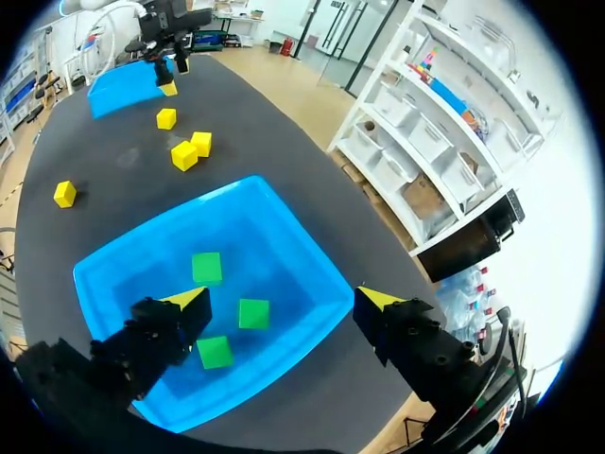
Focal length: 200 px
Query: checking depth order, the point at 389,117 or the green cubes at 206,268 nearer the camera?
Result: The green cubes at 206,268 is nearer.
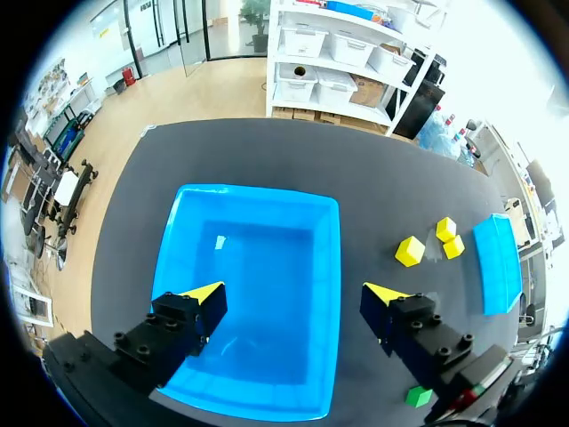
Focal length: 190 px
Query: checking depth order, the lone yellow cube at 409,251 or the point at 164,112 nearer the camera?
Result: The lone yellow cube at 409,251 is nearer.
